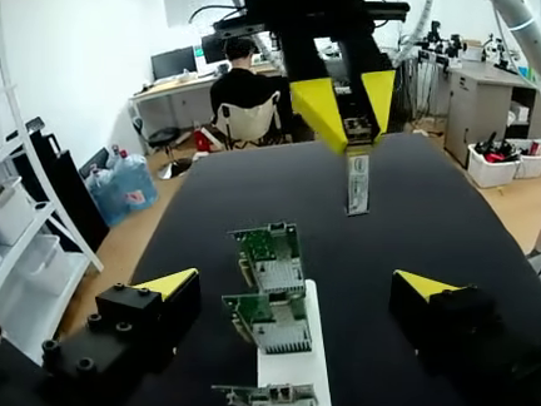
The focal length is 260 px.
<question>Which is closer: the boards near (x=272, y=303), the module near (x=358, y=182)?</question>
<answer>module</answer>
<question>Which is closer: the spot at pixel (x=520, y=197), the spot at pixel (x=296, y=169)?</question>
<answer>spot at pixel (x=296, y=169)</answer>
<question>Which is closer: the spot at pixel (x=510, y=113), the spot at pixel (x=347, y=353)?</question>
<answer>spot at pixel (x=347, y=353)</answer>
